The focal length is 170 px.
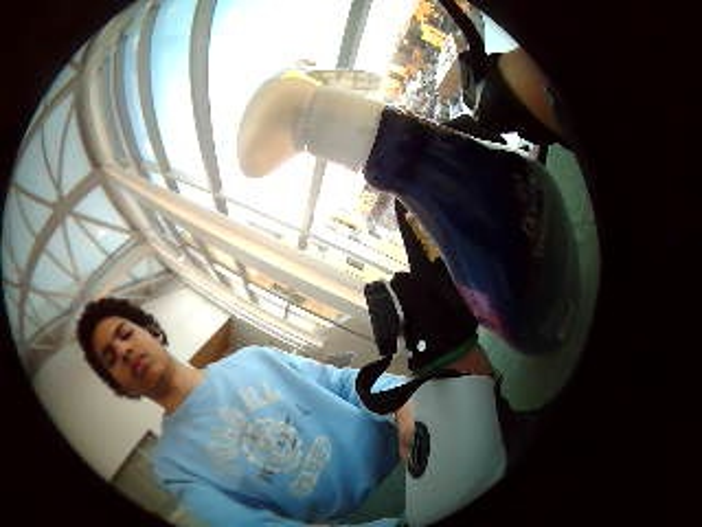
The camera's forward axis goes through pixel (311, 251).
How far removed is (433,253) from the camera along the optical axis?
368 millimetres

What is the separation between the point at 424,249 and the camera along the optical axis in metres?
0.391

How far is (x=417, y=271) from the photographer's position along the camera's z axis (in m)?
0.395

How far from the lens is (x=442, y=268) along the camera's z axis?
1.196 ft
